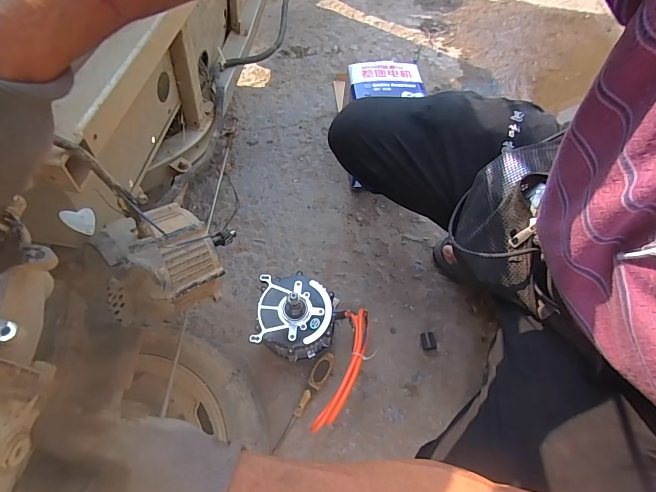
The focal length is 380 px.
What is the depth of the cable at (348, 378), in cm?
61.4
